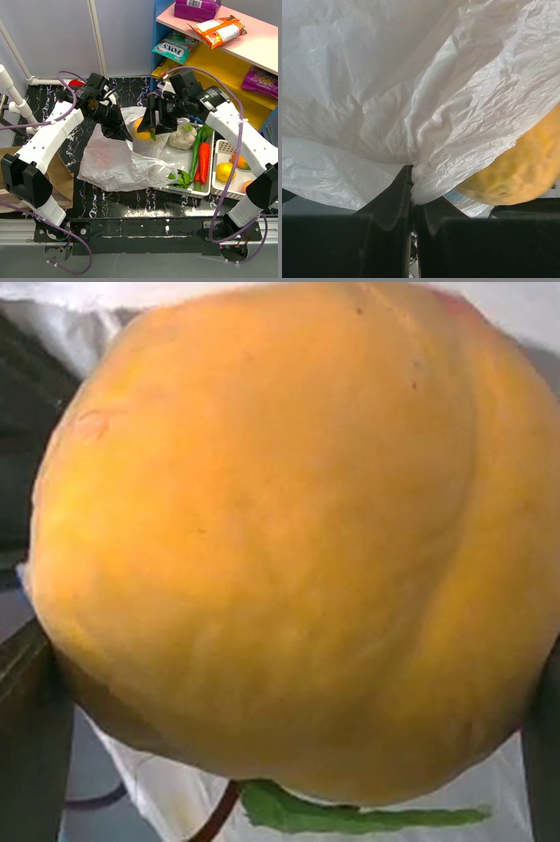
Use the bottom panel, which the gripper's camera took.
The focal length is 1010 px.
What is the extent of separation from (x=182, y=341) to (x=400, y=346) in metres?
0.026

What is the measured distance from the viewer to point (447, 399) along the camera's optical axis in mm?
118

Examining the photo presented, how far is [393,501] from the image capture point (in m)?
0.114

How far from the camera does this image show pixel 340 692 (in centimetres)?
11.6

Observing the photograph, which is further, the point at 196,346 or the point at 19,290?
the point at 19,290

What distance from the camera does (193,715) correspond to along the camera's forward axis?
118 mm

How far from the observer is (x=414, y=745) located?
0.121m

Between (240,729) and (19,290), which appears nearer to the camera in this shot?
(240,729)

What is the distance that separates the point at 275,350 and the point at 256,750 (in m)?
0.047

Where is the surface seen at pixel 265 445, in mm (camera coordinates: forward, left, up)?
(113, 1, 13)

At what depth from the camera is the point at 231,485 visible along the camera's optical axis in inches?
4.44

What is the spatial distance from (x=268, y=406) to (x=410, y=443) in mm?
17

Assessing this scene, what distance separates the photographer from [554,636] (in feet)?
0.422

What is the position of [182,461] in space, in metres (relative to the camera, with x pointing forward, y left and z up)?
(0.113, 0.011, 0.011)

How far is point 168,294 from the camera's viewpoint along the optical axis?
126mm

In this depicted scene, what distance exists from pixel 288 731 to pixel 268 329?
1.85 inches

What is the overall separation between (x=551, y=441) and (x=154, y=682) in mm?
56

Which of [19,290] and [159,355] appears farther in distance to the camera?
[19,290]

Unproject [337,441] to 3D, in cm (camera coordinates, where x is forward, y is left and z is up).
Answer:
(11.4, -0.7, 1.4)

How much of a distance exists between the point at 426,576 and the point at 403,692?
0.045ft

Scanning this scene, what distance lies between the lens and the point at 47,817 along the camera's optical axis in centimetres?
12.3
